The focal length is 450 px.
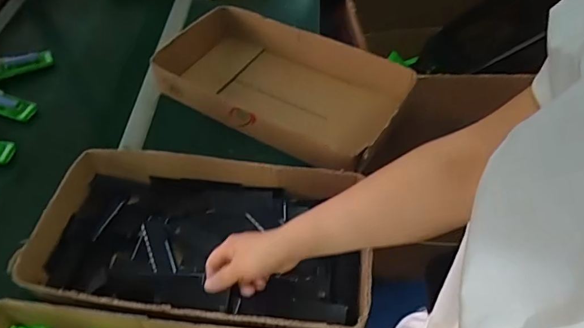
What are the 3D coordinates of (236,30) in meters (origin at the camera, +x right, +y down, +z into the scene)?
(-0.110, -0.260, 0.875)

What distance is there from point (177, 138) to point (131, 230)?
35.7cm

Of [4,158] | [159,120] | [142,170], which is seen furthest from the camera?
[159,120]

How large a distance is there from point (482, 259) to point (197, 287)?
39.9 cm

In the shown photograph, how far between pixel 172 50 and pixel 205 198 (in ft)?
1.297

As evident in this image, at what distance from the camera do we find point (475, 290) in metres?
0.247

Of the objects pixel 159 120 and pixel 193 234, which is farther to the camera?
pixel 159 120

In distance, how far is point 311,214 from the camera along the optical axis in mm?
483

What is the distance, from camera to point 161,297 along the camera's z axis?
0.568m

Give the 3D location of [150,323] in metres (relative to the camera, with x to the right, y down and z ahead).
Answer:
(-0.159, 0.179, 0.493)

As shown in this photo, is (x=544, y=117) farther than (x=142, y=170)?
No

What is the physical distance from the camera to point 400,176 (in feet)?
1.369

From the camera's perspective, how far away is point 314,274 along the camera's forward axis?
56.3cm

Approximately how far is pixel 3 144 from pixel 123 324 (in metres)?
0.479

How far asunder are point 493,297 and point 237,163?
435 mm

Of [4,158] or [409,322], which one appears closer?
[409,322]

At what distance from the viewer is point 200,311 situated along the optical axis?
0.491 meters

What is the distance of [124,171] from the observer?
671mm

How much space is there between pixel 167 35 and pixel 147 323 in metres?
1.035

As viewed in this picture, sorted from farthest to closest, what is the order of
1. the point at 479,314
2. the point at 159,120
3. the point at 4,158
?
the point at 159,120
the point at 4,158
the point at 479,314

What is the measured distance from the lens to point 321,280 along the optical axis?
22.10 inches

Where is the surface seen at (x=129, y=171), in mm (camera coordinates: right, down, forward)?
(-248, 12, 671)

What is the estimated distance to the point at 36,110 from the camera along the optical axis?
854 mm
